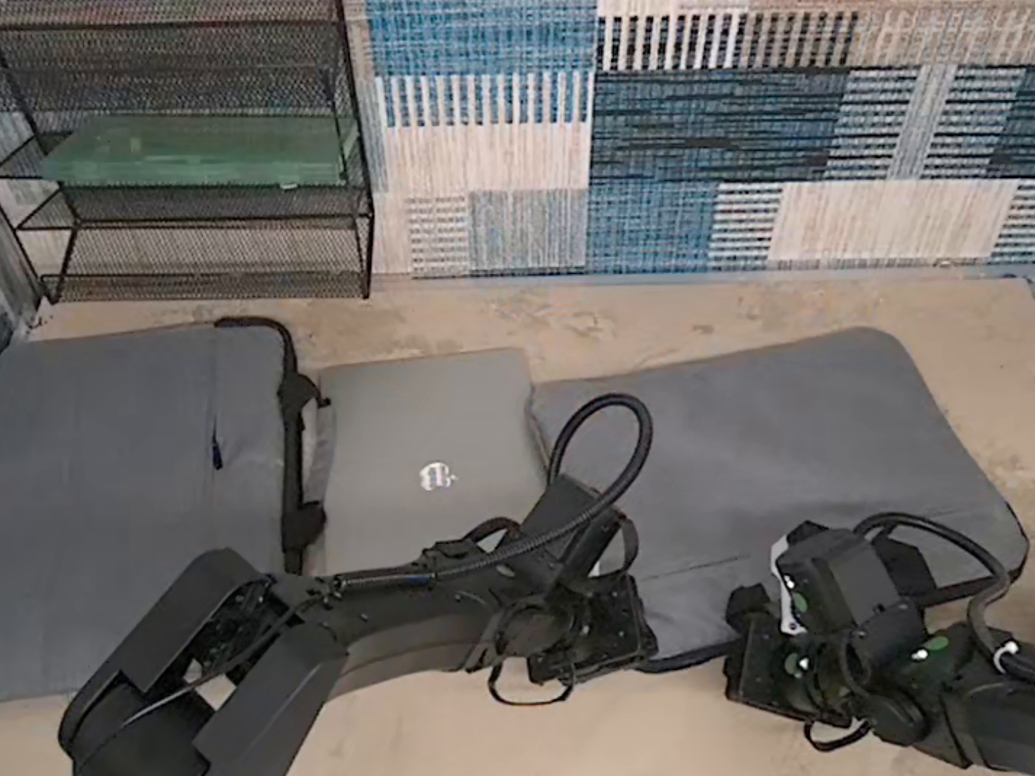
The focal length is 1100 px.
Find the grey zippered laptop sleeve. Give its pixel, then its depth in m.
(214, 430), 1.075 m
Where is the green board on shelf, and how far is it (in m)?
(198, 154), 0.955 m
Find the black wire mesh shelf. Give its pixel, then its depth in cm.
(198, 154), 95.5 cm
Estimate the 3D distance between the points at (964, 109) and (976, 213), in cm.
14.7
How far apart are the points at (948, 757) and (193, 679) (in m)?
0.436
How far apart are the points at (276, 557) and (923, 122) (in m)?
0.775
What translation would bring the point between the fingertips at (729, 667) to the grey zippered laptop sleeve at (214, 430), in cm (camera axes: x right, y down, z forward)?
-47.2, -19.3, 15.6
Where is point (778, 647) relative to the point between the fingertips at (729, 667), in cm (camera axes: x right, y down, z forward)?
1.8, -3.9, -9.5
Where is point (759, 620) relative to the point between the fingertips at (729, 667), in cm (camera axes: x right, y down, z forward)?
0.5, -5.9, -9.2
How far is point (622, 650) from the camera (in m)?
0.837
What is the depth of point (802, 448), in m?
1.063
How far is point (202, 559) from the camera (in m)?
0.544
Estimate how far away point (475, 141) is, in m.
1.136
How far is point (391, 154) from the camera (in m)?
1.143
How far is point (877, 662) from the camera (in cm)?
71.1
